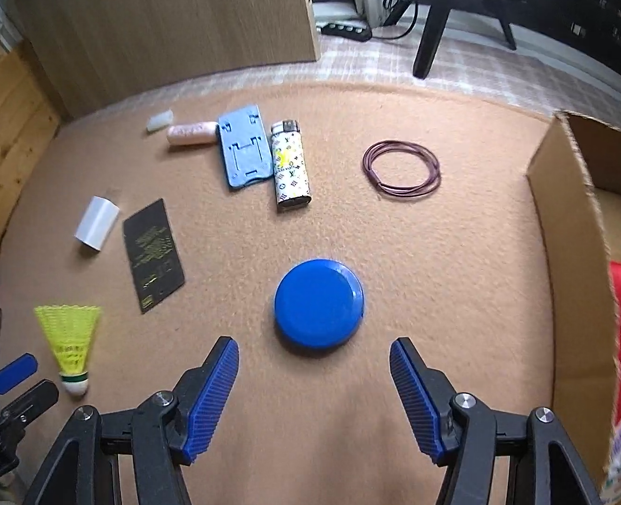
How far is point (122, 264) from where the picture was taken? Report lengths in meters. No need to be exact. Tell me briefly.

Approximately 0.21 meters.

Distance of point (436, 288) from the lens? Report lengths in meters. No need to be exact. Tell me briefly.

Approximately 0.16 meters.

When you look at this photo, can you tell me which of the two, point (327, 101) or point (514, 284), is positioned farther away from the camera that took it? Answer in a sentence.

Point (327, 101) sits farther back.

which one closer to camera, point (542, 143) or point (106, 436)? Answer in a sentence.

Point (106, 436) is in front.

